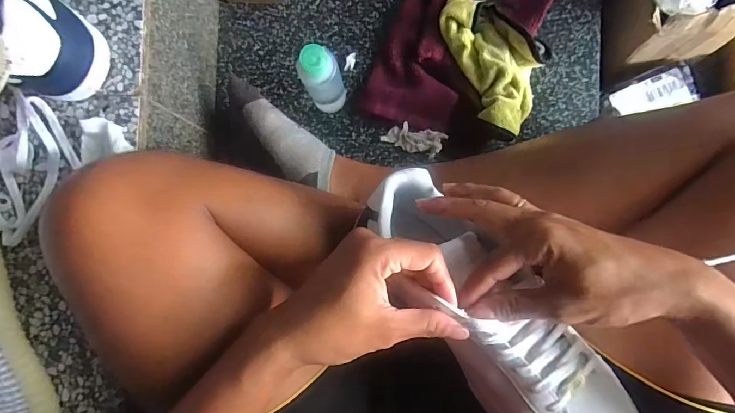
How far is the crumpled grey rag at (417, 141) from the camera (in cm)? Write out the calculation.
Opposite edges: (388, 131), (442, 147)
True size ≈ 7.4 cm
Size in pixels = √((442 - 388)² + (147 - 131)²) = 56 px
Focal length ≈ 440 px
Depth = focal length × true size / size in pixels = 440 × 7.4 / 56 = 58.1 cm
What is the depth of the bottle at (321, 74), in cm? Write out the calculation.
Opposite edges: (304, 45), (338, 110)
True size ≈ 8.7 cm
Size in pixels = √((338 - 304)² + (110 - 45)²) = 73 px
Depth = focal length × true size / size in pixels = 440 × 8.7 / 73 = 52.4 cm
